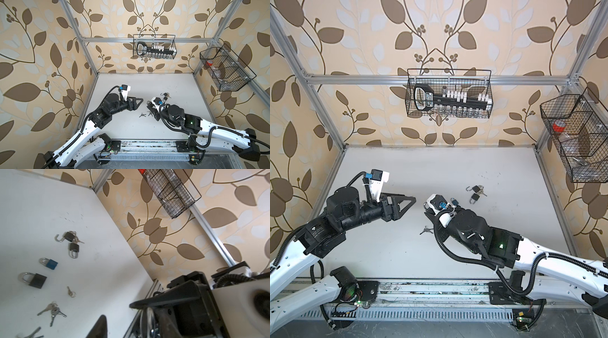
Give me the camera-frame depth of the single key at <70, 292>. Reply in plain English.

The single key at <70, 292> sits about 360 mm away.

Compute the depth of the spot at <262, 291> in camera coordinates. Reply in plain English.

About 88 mm from the camera.

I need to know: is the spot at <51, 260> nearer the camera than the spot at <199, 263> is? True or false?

true

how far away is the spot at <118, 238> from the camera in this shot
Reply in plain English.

Somewhere near 716 mm.

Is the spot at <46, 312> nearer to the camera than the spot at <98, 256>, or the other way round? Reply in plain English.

The spot at <46, 312> is nearer.

